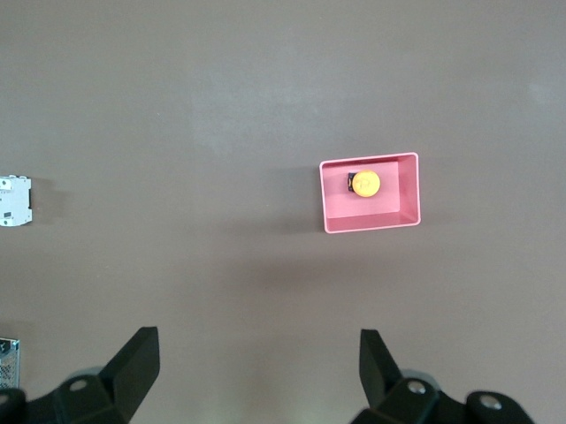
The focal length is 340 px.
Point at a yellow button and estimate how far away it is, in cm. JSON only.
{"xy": [366, 183], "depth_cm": 48.8}
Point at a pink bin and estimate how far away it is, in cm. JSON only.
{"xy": [393, 207], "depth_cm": 57.4}
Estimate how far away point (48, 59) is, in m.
0.543
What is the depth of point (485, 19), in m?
0.527
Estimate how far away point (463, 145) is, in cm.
55.9
